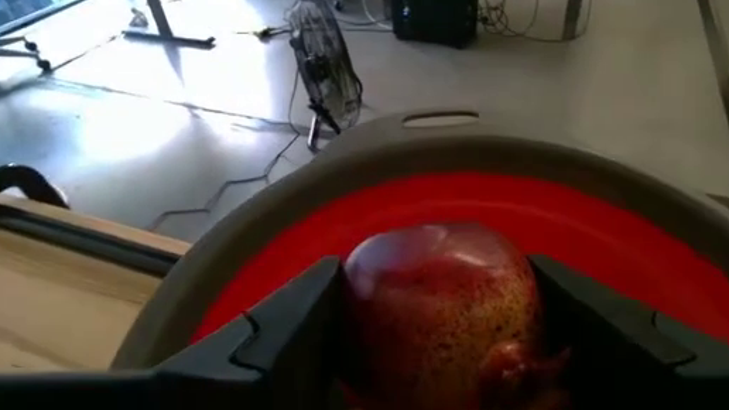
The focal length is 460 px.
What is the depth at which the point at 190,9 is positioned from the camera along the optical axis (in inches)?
132.89

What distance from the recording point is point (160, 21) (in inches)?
117.71

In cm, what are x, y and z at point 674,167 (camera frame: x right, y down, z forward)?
(120.0, -14.4, 167.3)

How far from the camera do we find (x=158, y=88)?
2559 millimetres

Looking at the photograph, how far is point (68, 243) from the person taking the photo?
477 millimetres

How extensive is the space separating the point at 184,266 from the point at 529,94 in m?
2.260

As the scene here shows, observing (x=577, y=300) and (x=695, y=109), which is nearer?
(x=577, y=300)

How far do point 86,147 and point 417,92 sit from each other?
1.579 metres

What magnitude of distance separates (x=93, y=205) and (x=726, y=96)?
280.2 cm

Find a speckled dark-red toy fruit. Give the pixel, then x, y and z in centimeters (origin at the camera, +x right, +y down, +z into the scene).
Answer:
(442, 310), at (1.4, 1.9, 8.2)

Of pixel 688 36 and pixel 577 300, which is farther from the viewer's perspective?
pixel 688 36

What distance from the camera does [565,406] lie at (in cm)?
8.2

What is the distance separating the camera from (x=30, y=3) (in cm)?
317.0

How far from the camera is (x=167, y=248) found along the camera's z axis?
44.7cm

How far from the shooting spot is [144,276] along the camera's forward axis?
443 millimetres

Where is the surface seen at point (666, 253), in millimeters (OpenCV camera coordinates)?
(108, 18, 156)

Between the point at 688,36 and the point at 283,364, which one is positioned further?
the point at 688,36

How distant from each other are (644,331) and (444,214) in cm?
12.4
